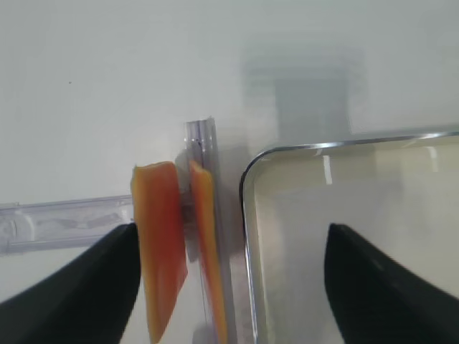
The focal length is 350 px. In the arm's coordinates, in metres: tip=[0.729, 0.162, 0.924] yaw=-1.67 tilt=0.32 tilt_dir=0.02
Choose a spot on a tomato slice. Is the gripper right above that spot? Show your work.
Tomato slice: pixel (158, 220)
Spot straight below the gripper: (237, 184)
Gap right in the picture ≈ -0.040 m
Gap up in the picture ≈ -0.009 m
Picture right, in the arm's axes = (cos(yaw), sin(yaw)) = (cos(-1.67), sin(-1.67)) = (-0.099, -0.995)
Picture up, in the arm's axes = (-sin(yaw), cos(yaw)) = (0.995, -0.099)
Move = gap right · picture right + gap up · picture up = -0.040 · (-0.099, -0.995) + (-0.009) · (0.995, -0.099) = (-0.005, 0.041) m
Target = tip + move = (0.729, 0.162) + (-0.005, 0.041) = (0.724, 0.203) m
Distance to move = √((-0.005)² + 0.041²) = 0.041 m
Lined up (within 0.02 m)? 0.041 ≥ 0.02, so no
